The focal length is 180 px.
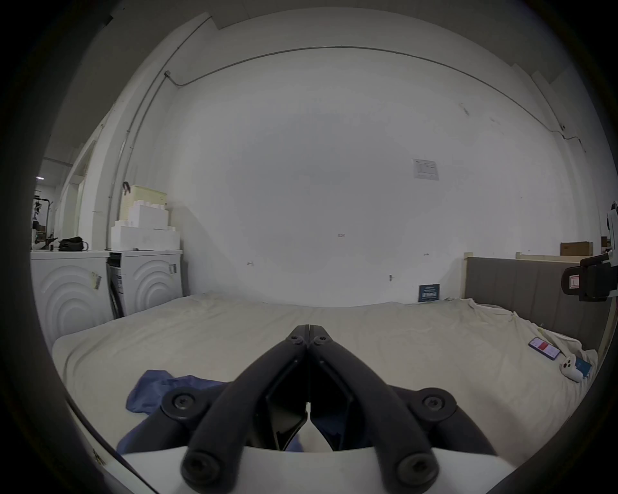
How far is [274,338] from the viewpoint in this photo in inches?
26.08

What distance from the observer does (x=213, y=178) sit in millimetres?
1333

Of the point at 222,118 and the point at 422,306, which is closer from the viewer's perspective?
the point at 422,306

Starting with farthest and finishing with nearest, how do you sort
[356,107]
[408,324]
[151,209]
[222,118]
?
[222,118] → [356,107] → [151,209] → [408,324]

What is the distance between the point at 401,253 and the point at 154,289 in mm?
1712

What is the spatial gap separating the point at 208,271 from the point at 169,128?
186.1cm

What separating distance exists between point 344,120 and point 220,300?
5.328 feet

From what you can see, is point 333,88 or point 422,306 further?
point 333,88

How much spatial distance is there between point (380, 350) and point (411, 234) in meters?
0.865

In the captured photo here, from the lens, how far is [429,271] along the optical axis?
1110mm

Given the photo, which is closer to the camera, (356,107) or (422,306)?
(422,306)

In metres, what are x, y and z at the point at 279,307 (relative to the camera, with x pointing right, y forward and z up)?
(-0.186, 1.073, -0.372)

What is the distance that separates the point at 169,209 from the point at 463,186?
262.8 centimetres

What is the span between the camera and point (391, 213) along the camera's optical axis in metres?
1.154

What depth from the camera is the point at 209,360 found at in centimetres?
45.8

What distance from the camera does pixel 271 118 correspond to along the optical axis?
49.98 inches

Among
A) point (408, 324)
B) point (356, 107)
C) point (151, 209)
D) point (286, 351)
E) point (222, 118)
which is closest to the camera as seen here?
point (286, 351)

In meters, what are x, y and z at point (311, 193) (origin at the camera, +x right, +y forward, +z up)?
(0.011, 1.225, 0.375)

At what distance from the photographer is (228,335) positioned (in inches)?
25.42

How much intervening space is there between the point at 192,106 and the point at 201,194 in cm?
128.8

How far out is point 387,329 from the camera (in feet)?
2.368

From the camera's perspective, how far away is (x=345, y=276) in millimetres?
1186

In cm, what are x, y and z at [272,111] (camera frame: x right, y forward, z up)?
(-31.6, 126.9, 117.2)
